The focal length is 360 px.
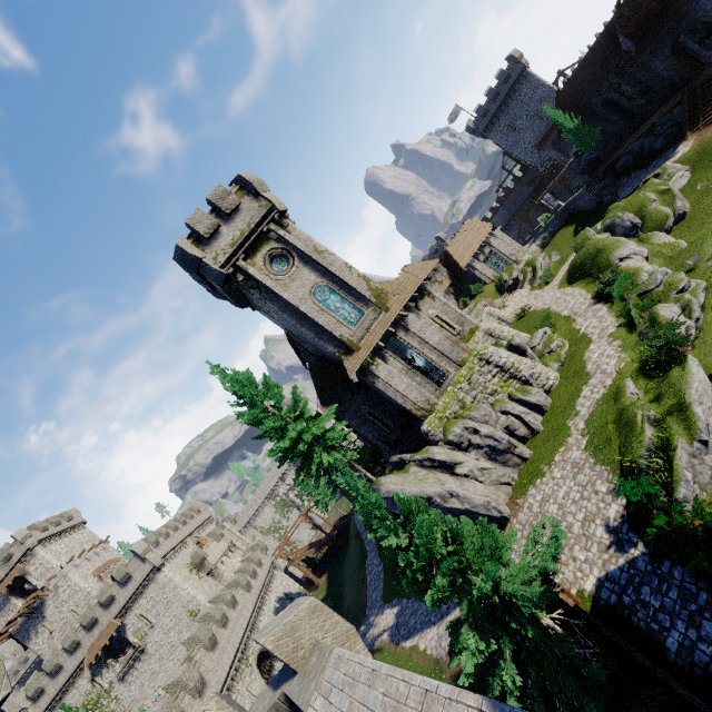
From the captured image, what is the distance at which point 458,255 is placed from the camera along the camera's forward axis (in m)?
45.2

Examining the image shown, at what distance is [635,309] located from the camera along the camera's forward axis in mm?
20000

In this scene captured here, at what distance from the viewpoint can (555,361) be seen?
77.8 feet

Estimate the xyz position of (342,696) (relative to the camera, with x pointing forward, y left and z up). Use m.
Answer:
(5.23, 0.20, -5.01)

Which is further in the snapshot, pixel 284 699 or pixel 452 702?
pixel 284 699

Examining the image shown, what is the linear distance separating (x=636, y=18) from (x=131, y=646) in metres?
83.9

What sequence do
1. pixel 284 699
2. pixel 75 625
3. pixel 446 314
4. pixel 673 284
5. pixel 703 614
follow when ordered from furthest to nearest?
pixel 75 625 > pixel 446 314 > pixel 673 284 > pixel 703 614 > pixel 284 699

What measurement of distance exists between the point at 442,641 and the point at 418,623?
3.99 m

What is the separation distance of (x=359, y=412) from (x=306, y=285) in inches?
387

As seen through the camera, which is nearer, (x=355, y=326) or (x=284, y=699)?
(x=284, y=699)

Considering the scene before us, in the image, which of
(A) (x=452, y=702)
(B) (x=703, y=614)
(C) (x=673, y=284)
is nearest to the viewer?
(A) (x=452, y=702)

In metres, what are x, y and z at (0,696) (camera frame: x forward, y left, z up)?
(7.44, 7.43, -7.12)

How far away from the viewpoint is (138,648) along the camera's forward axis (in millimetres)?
43219

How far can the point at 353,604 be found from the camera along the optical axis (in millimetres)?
36188

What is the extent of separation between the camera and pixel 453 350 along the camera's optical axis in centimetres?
2398

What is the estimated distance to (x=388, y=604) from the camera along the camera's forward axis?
3045cm

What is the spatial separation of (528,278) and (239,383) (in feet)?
105

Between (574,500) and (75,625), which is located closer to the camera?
(574,500)

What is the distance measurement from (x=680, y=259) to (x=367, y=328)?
66.0 feet

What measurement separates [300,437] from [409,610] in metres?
17.2

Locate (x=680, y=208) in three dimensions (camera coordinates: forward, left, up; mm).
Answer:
(25828, -23528, 10694)

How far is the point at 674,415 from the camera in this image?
1343 centimetres

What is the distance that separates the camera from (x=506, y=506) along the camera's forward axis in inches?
763
